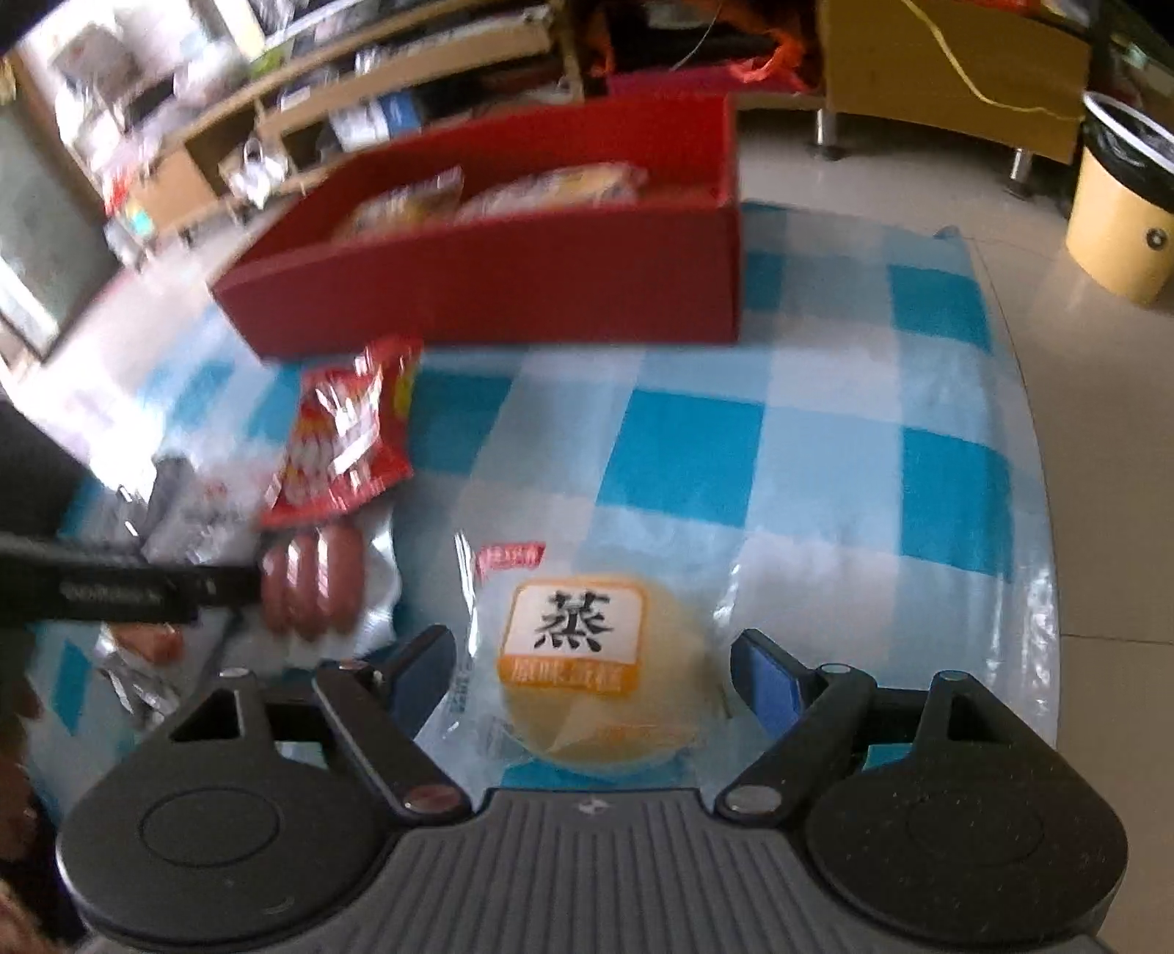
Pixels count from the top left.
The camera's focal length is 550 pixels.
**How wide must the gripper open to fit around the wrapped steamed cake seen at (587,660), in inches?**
Roughly 2.1in.

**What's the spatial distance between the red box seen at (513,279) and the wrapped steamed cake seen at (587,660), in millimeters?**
Roughly 159mm in a straight line.

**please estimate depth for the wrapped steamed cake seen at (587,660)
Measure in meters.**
Around 0.130m.

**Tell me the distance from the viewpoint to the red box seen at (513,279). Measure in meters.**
It's roughly 0.213m from the lens.

